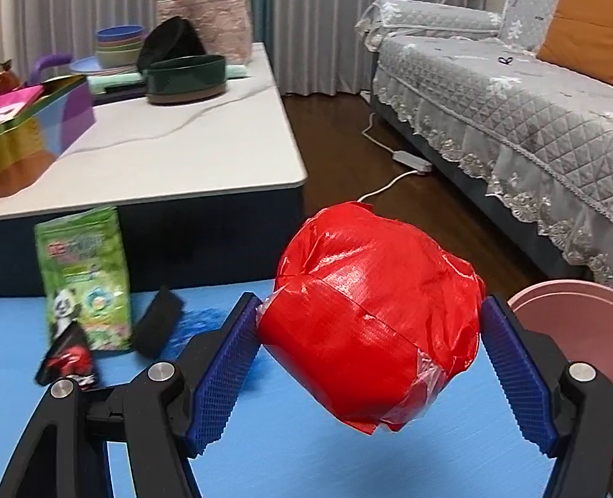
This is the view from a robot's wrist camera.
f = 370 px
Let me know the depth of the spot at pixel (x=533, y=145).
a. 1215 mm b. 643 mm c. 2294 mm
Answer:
b. 643 mm
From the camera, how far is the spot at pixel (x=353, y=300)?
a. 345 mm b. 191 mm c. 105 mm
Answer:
c. 105 mm
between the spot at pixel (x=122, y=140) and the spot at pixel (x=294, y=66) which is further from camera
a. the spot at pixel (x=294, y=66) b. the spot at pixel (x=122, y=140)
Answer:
a. the spot at pixel (x=294, y=66)
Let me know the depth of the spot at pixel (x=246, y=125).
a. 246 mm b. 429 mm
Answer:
b. 429 mm
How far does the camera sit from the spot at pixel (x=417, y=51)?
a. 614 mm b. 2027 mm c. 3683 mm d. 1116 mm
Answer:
d. 1116 mm
